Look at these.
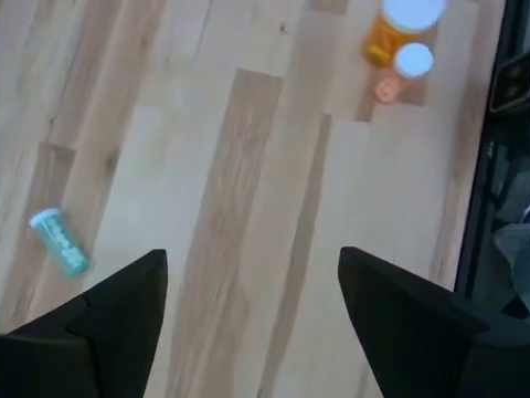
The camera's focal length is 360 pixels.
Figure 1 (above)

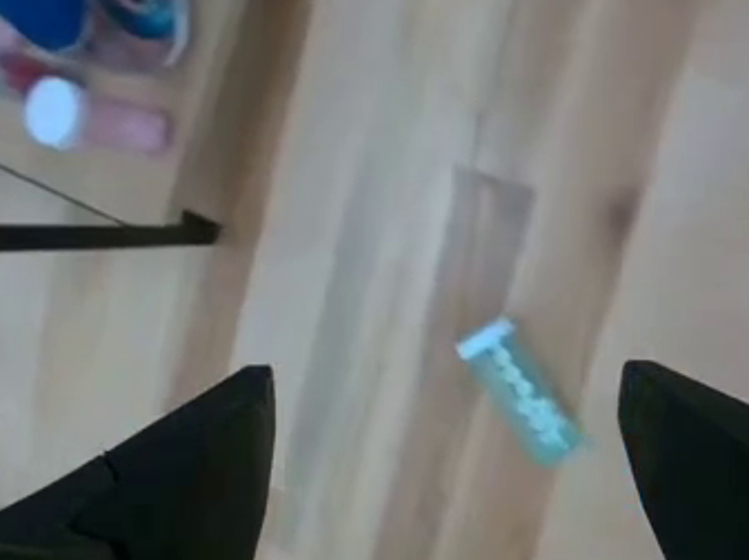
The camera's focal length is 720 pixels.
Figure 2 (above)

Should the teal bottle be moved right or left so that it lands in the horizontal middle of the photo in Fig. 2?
Left
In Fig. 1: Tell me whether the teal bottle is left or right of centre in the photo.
Left
